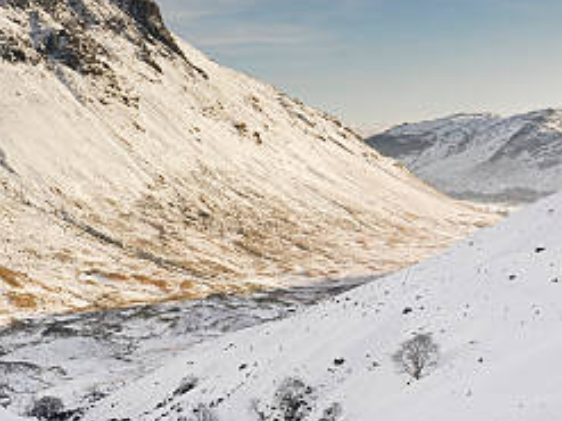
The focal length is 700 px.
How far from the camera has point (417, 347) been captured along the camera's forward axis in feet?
100

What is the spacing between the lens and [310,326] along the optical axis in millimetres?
40029

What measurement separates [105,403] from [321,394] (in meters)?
17.8

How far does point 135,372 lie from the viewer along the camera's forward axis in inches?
2272

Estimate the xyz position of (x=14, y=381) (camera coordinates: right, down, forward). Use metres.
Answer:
(-22.32, 14.32, 57.73)

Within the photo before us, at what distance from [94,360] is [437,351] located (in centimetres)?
4253

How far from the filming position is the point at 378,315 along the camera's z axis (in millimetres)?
37064

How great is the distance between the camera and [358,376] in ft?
105

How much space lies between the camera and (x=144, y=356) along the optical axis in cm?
6470

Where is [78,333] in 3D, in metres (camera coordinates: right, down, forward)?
(-21.18, 12.88, 72.26)

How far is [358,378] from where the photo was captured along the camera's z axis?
31627mm

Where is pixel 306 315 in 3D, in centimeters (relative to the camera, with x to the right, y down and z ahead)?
(154, 655, 4323)

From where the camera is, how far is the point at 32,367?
2436 inches

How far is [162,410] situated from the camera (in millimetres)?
37698
